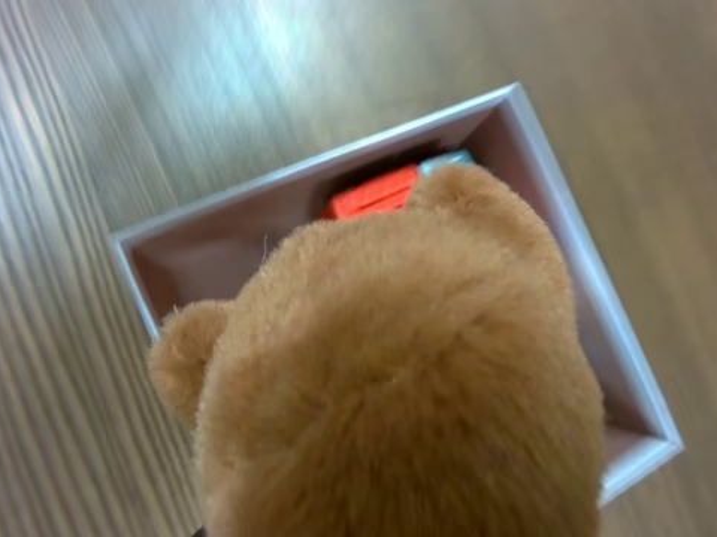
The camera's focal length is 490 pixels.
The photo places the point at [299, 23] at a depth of 31 cm.
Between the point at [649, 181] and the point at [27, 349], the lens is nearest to the point at [27, 349].
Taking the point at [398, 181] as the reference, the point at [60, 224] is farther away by 4 cm.
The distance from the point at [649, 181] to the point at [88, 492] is 41 cm.
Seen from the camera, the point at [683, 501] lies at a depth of 32 cm.
